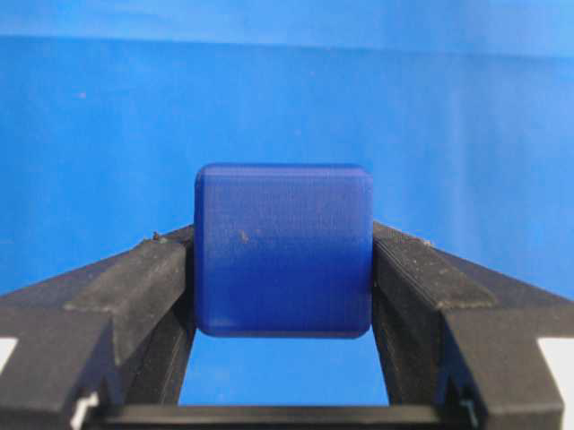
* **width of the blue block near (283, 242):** 4.2 cm.
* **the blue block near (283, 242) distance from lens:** 13.5 cm.
